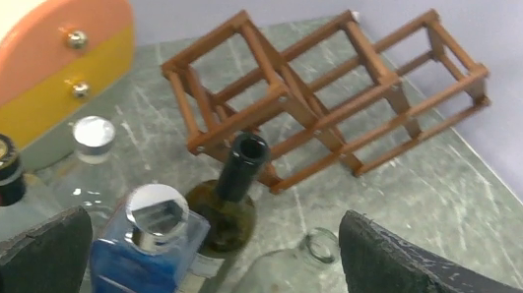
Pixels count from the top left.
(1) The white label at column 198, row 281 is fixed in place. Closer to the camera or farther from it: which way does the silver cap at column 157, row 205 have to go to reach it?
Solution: Farther.
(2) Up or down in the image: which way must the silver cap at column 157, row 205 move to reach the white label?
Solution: Down.
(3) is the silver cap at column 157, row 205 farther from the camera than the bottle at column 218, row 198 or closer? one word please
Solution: Closer.
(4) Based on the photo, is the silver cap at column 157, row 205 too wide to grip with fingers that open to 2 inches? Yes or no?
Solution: No.
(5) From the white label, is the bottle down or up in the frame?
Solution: Up.
